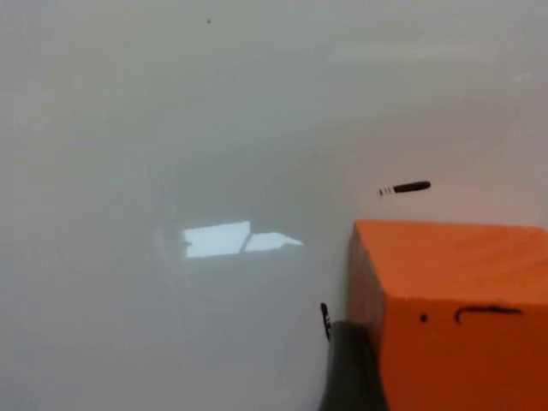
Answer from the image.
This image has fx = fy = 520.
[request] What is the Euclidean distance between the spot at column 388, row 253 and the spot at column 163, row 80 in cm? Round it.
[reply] 7 centimetres
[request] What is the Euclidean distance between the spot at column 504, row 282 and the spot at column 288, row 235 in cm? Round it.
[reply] 6 centimetres
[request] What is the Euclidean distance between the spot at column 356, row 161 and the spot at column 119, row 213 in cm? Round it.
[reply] 7 centimetres
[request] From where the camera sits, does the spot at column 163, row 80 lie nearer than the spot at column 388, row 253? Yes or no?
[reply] no
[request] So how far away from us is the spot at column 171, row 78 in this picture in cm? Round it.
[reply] 14 centimetres
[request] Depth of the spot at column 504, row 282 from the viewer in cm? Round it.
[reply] 9 centimetres
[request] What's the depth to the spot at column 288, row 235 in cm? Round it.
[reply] 14 centimetres
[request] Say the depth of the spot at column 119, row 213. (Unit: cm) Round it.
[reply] 15 centimetres
